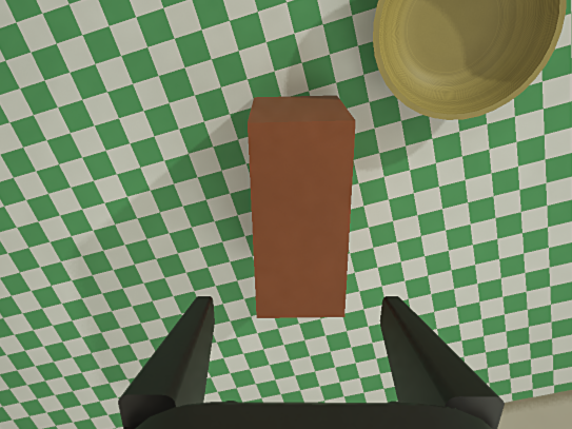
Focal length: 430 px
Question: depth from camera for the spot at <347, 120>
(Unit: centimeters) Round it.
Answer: 19 cm.

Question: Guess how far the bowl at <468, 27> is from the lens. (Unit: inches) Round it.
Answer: 9 in.

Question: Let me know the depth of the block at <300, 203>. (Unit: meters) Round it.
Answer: 0.20 m.

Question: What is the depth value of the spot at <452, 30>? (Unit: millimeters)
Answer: 227 mm.

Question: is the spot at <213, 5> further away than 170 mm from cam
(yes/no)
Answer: Yes.

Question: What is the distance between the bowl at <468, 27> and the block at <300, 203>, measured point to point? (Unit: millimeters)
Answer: 130 mm.

